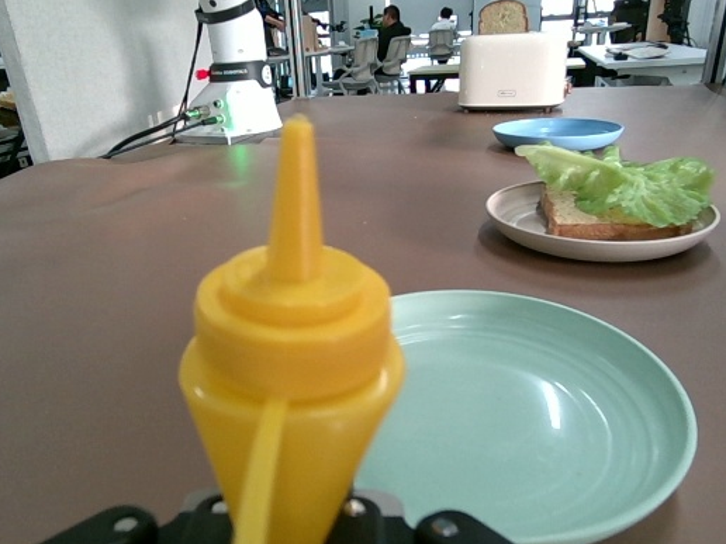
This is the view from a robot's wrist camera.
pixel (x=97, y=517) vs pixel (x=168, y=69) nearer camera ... pixel (x=97, y=517)
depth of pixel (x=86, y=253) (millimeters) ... 544
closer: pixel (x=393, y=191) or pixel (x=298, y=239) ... pixel (x=298, y=239)
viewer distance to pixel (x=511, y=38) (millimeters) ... 1175
